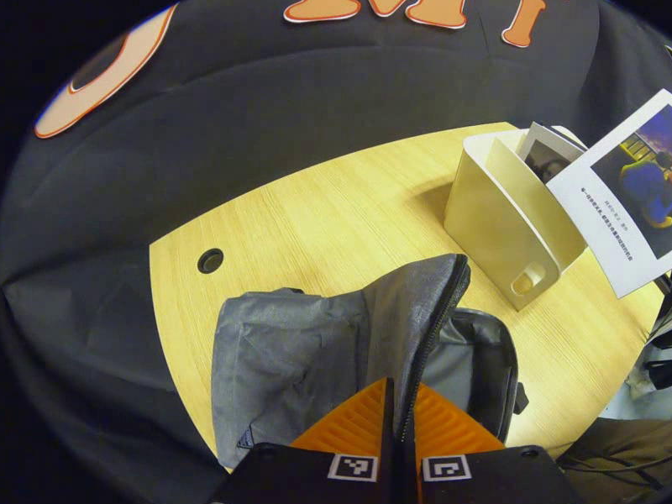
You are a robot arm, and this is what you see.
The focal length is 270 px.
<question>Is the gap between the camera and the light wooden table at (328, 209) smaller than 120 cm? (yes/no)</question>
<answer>Yes.</answer>
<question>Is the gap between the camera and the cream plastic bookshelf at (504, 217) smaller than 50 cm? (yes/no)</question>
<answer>Yes.</answer>
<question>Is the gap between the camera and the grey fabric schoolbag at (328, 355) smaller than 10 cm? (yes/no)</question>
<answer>No.</answer>
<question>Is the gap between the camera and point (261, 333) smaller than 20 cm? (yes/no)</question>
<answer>No.</answer>
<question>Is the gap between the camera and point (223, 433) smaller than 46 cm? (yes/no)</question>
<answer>Yes.</answer>
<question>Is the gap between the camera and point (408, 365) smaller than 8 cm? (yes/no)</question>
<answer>No.</answer>
